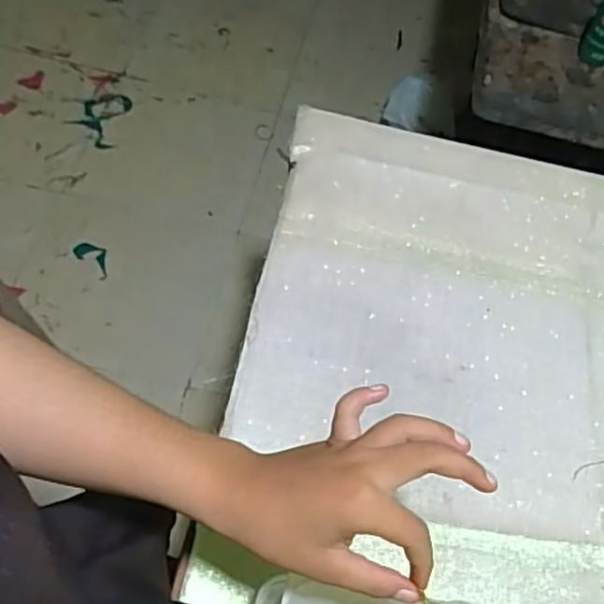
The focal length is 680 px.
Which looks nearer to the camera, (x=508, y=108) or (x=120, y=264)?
(x=508, y=108)

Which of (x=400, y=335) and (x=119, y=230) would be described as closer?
(x=400, y=335)

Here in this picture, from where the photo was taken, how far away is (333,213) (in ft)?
2.259

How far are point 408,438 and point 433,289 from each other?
1.018 ft

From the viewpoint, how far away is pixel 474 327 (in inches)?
24.83

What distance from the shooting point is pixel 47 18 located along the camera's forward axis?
76.74 inches

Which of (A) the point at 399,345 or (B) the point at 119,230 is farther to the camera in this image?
(B) the point at 119,230

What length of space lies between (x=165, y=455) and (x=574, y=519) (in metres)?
0.356

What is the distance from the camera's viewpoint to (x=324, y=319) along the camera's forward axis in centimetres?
62.7

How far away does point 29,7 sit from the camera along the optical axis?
1.965 m

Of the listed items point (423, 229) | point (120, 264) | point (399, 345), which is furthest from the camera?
point (120, 264)

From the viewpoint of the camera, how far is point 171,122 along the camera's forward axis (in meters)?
1.786

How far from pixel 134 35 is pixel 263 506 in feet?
5.896

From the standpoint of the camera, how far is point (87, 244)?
61.16 inches

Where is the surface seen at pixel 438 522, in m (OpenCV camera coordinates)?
(0.111, 0.179, 0.528)

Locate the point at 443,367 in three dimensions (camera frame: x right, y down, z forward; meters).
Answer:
(0.130, 0.061, 0.607)

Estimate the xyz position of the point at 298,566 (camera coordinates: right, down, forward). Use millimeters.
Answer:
(-1, 141, 352)

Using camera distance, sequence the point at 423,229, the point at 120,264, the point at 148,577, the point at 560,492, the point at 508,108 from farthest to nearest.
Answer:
the point at 120,264 > the point at 508,108 > the point at 423,229 > the point at 560,492 > the point at 148,577

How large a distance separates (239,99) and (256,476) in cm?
160.8

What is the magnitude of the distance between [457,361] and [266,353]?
0.569ft

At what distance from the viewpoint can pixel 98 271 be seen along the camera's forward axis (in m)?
1.529

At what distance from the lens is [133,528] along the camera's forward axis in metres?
0.453

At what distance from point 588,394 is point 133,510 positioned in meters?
0.403
